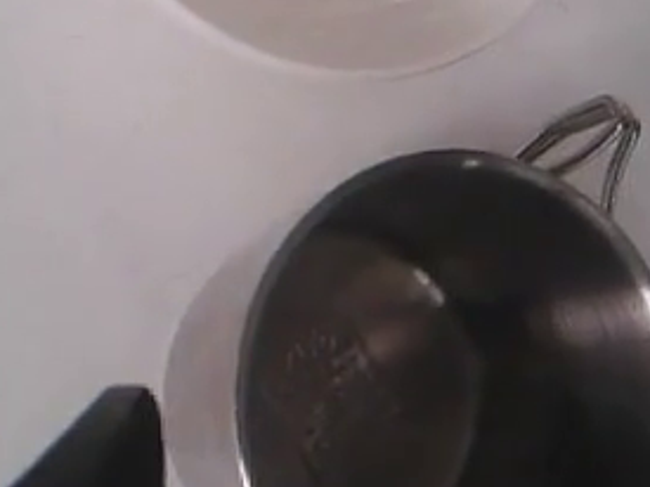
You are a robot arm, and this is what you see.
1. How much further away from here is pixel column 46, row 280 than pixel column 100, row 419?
13.5cm
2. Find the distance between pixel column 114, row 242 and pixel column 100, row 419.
14.4cm
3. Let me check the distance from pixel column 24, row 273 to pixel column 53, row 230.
1.1cm
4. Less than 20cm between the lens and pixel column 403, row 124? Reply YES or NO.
NO
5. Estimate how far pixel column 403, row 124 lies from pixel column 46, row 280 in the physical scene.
9.1cm
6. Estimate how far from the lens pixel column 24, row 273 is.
24.6cm
